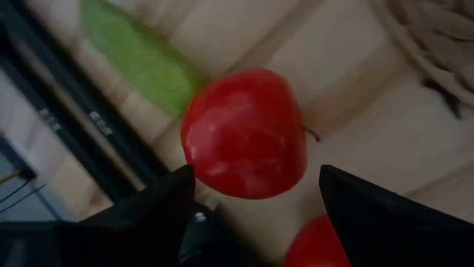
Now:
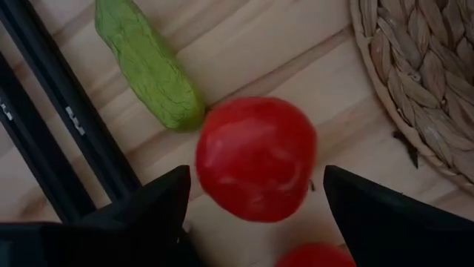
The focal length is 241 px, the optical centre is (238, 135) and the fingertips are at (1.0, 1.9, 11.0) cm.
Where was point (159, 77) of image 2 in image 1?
[151, 70]
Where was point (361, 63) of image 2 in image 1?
[368, 1]
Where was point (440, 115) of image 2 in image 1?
out of view
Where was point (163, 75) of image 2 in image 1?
[154, 67]
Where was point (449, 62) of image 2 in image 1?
out of view
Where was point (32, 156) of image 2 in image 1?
[81, 159]
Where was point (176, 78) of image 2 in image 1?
[166, 67]
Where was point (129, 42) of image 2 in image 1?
[117, 46]
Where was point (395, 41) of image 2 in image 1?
out of view
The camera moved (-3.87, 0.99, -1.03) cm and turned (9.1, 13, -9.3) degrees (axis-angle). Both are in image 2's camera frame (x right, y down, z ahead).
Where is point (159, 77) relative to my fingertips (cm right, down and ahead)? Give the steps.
Same point in image 1: (151, 70)
Lens distortion: small
With the camera's turn undone = (151, 70) rotated by (-9.1, -13, 9.3) degrees = (97, 86)
Shift in x = 97 - 159 = -62 px
Pixels from centre = 97 - 238 = -141 px
Depth = (focal length · move right - pixels from centre · move ahead) / shift = (241 · (-3.87) - (-141) · (-1.03)) / (-62) = (-932.67 - 145.23) / (-62) = -1077.9 / (-62) = 17.4 cm
Right of the camera = (x - centre x) · depth / focal length = (159 - 238) · 17.4 / 241 = -5.7 cm
Down from the camera = (y - centre y) · depth / focal length = (77 - 135) · 17.4 / 241 = -4.2 cm
Offset = (right, down, depth) - fingertips = (-5.7, -4.2, 17.4) - (1.0, 1.9, 11.0) = (-6.7, -6.1, 6.4) cm
If I closed now, would that point be between the fingertips? no
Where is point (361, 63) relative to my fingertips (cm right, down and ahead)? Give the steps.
Same point in image 1: (368, 1)
Lens distortion: small
With the camera's turn undone = (368, 1) rotated by (-9.1, -13, 9.3) degrees = (312, 72)
Shift in x = 312 - 361 = -49 px
Pixels from centre = 312 - 238 = 74 px
Depth = (focal length · move right - pixels from centre · move ahead) / shift = (241 · (-3.87) - 74 · (-1.03)) / (-49) = (-932.67 - (-76.22)) / (-49) = -856.45 / (-49) = 17.5 cm
Right of the camera = (x - centre x) · depth / focal length = (361 - 238) · 17.5 / 241 = 8.9 cm
Down from the camera = (y - centre y) · depth / focal length = (63 - 135) · 17.5 / 241 = -5.2 cm
Offset = (right, down, depth) - fingertips = (8.9, -5.2, 17.5) - (1.0, 1.9, 11.0) = (7.9, -7.1, 6.5) cm
If I closed now, would that point be between the fingertips? no
